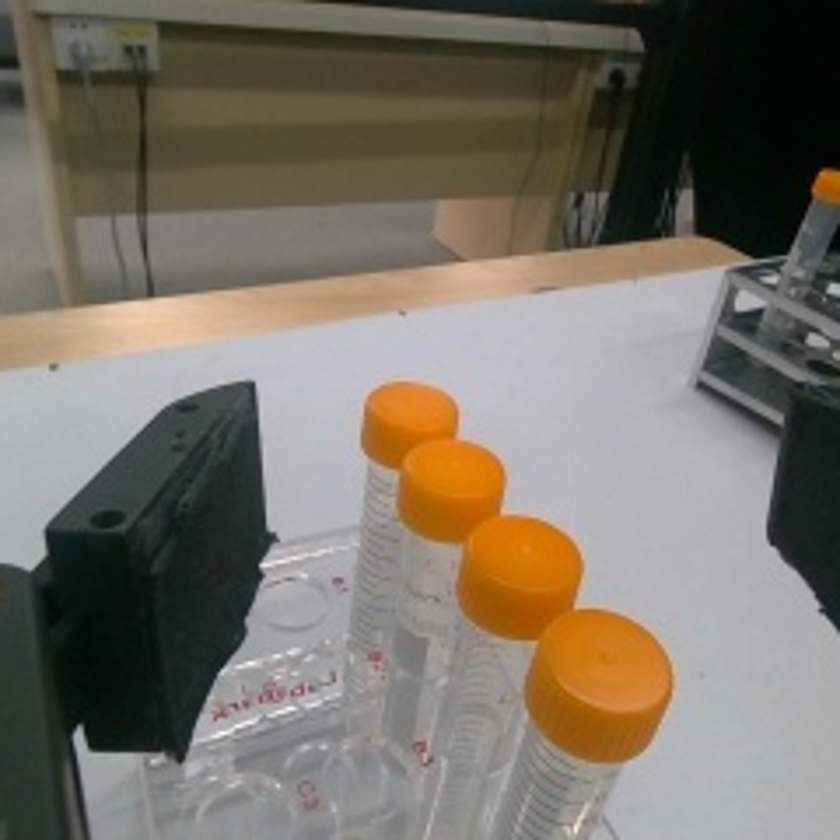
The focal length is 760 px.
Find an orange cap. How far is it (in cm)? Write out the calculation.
Position in the image: (596, 684)
Opposite edges: (565, 750), (629, 622)
Apparent size = √((629 − 565)² + (750 − 622)²) = 143 px
Real size ≈ 2.2 cm
Distance from the camera = focal length × real size / apparent size = 760 × 2.2 / 143 = 11.7 cm
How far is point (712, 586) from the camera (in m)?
0.305
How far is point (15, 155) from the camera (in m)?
2.789
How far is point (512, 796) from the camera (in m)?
0.129
